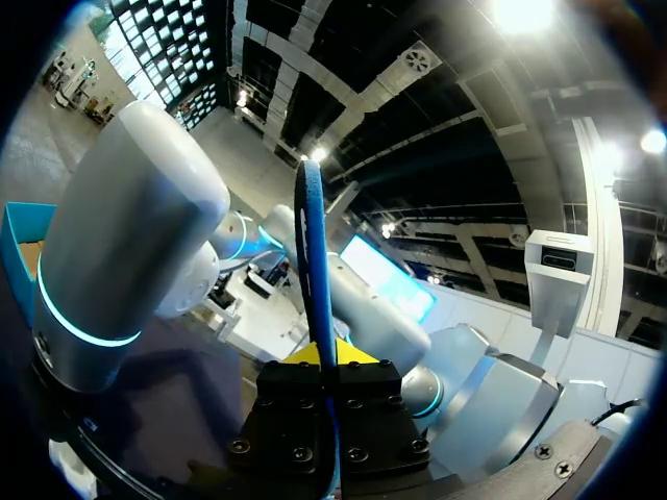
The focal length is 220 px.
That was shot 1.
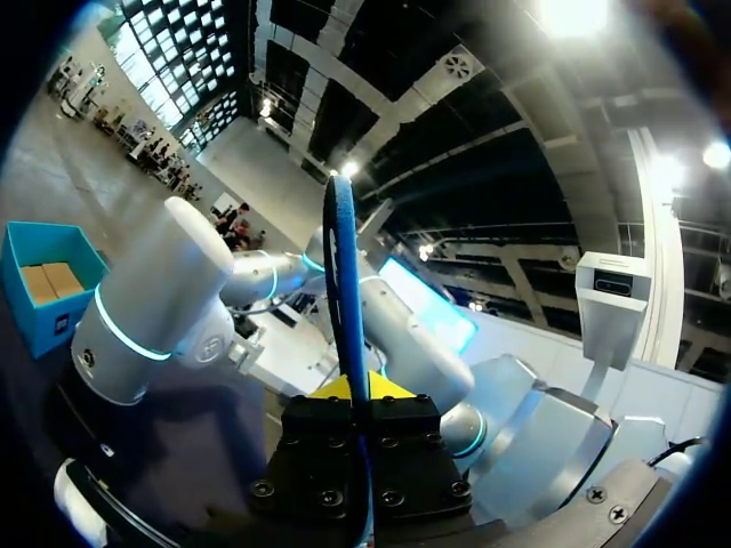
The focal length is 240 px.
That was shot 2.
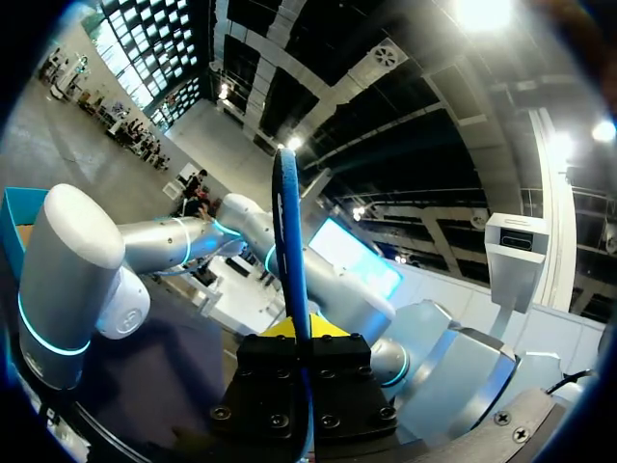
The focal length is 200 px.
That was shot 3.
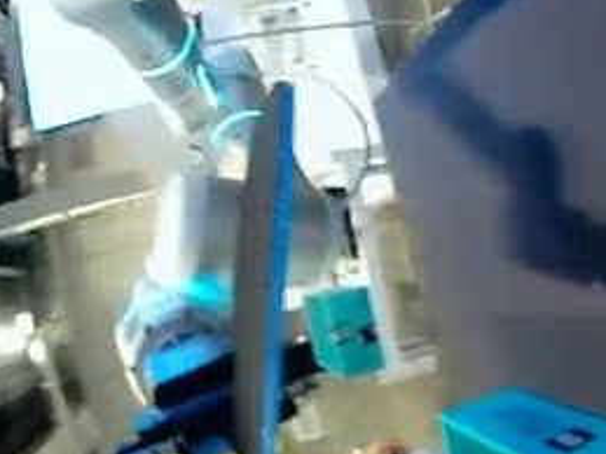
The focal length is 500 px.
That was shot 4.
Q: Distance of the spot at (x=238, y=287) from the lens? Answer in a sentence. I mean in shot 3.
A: The estimated depth of the spot at (x=238, y=287) from the camera is 374 cm.
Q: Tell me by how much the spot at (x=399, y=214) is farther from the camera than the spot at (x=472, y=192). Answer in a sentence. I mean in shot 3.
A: Measured from the camera, the spot at (x=399, y=214) sits behind the spot at (x=472, y=192) by 266 cm.
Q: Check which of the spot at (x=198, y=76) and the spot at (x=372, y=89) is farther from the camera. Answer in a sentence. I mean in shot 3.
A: Comparing the spot at (x=198, y=76) with the spot at (x=372, y=89), the object at greater depth is the spot at (x=198, y=76).
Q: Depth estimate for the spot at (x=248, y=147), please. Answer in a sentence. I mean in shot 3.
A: The z-distance from the camera to the spot at (x=248, y=147) is 770 cm.
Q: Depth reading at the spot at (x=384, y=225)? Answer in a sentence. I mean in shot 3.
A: The spot at (x=384, y=225) sits 764 cm from the camera.
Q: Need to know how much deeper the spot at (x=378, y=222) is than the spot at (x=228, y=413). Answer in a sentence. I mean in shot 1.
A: The additional distance from the camera to the spot at (x=378, y=222), beyond the spot at (x=228, y=413), is 762 cm.
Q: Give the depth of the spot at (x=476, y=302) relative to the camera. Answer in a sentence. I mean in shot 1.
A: The z-distance from the camera to the spot at (x=476, y=302) is 240 cm.
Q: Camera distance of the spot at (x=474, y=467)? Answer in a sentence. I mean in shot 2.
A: Seen from the camera, the spot at (x=474, y=467) lies at a depth of 33 cm.
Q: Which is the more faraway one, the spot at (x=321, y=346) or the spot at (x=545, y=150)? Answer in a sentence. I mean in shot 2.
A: Of the spot at (x=321, y=346) and the spot at (x=545, y=150), the one farther from the camera is the spot at (x=321, y=346).
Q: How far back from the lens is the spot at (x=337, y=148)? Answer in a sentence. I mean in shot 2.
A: Along the camera's viewing axis, the spot at (x=337, y=148) is 672 cm out.
